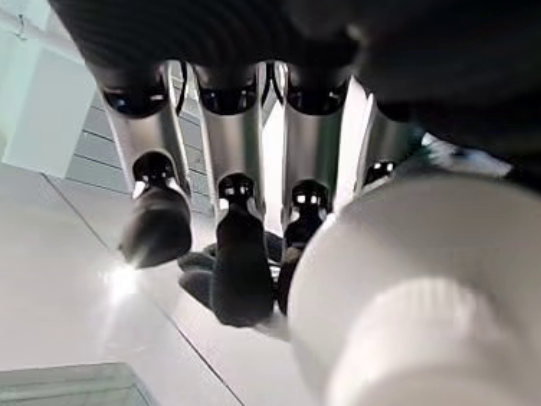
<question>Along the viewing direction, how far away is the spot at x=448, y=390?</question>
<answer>0.084 metres</answer>
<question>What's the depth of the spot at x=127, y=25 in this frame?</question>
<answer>0.078 metres</answer>
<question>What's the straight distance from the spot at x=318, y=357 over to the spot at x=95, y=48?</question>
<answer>0.084 metres</answer>
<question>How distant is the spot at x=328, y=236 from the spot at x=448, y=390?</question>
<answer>0.045 metres</answer>
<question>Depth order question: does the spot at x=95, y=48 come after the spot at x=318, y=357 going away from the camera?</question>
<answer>No</answer>
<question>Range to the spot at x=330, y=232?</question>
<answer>0.113 metres</answer>
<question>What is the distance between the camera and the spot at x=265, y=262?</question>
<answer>0.127 metres</answer>
